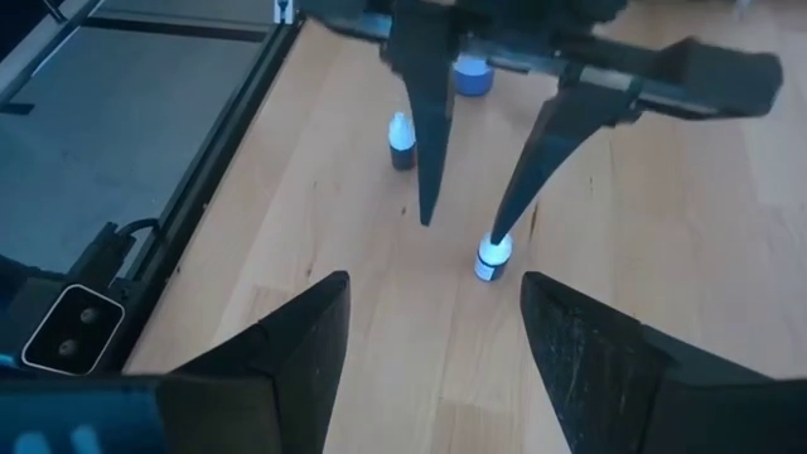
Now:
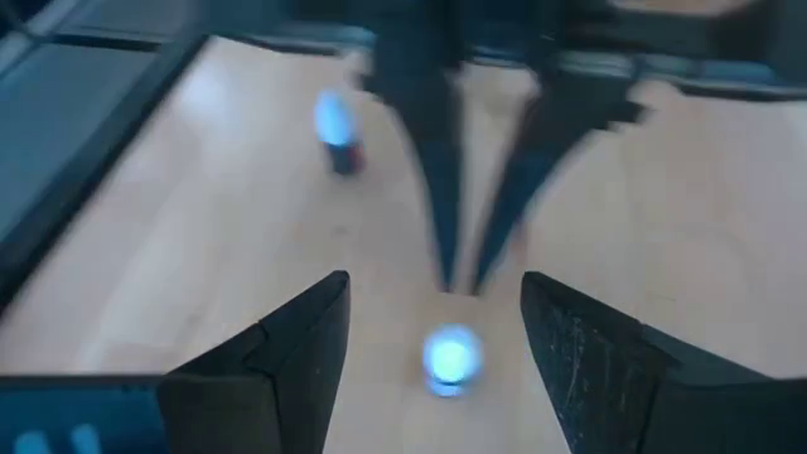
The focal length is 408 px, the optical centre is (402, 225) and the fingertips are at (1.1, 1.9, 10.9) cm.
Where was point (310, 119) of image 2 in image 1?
[385, 129]
